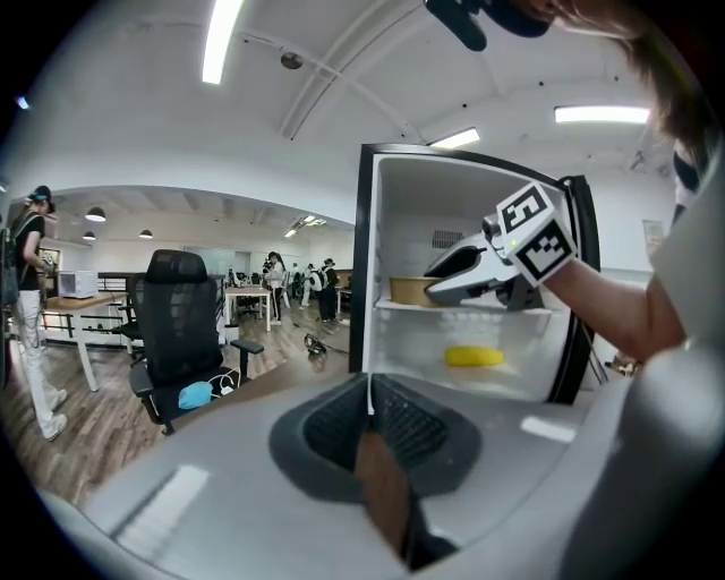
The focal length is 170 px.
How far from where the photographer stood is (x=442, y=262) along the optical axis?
0.250 metres

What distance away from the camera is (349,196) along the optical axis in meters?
3.286

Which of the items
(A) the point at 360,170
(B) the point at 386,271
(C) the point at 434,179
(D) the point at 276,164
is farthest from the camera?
(D) the point at 276,164

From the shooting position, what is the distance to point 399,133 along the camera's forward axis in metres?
2.186

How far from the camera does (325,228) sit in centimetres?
495.8

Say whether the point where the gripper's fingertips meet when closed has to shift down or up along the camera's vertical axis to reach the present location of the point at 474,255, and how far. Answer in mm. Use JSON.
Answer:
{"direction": "up", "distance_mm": 102}

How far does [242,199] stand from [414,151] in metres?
2.903

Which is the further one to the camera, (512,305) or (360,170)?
(360,170)

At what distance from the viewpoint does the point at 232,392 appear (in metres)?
0.299

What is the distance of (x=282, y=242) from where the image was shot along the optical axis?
4.807 metres

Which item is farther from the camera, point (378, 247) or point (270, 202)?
point (270, 202)

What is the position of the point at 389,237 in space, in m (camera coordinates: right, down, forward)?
(0.064, -0.136, 0.433)

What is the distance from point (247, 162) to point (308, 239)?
315.2 centimetres

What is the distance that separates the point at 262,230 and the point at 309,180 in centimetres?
260.1

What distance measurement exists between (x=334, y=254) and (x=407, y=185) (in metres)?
4.781

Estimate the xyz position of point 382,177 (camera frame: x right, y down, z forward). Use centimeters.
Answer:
(3.1, -19.5, 26.6)

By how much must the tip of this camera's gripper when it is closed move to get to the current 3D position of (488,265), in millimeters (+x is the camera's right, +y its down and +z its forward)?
(147, -83, 76)

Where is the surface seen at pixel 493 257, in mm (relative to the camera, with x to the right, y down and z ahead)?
(161, -40, 183)

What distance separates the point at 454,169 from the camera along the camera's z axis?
0.229 meters

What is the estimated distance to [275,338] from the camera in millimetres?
2717

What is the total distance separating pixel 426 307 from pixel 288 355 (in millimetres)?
2396

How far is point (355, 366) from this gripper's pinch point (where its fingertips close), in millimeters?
153

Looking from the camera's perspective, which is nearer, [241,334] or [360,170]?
[360,170]

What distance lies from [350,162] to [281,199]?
1.691m

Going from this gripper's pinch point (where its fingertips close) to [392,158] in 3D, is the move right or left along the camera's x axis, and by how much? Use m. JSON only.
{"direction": "right", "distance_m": 0.036}

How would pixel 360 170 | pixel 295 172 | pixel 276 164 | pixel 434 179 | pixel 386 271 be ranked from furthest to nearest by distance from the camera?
1. pixel 295 172
2. pixel 276 164
3. pixel 386 271
4. pixel 434 179
5. pixel 360 170

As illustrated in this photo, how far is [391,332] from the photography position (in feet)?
1.464
